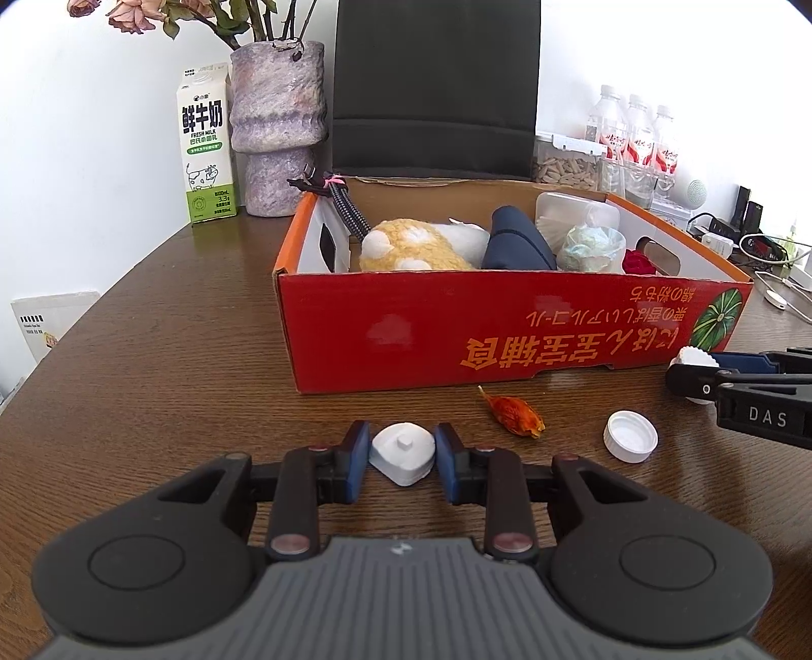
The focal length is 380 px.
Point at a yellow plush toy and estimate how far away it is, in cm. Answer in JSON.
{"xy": [411, 249], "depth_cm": 23.2}
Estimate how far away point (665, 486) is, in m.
0.14
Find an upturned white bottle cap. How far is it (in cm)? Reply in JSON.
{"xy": [631, 435], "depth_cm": 16.3}
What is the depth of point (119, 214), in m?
0.54
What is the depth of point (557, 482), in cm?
8.7
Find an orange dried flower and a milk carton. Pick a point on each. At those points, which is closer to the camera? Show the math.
Orange dried flower: at (514, 415), depth ≈ 17.5 cm
Milk carton: at (206, 153), depth ≈ 42.4 cm
Compare the depths: 17.5 < 42.4
Answer: orange dried flower
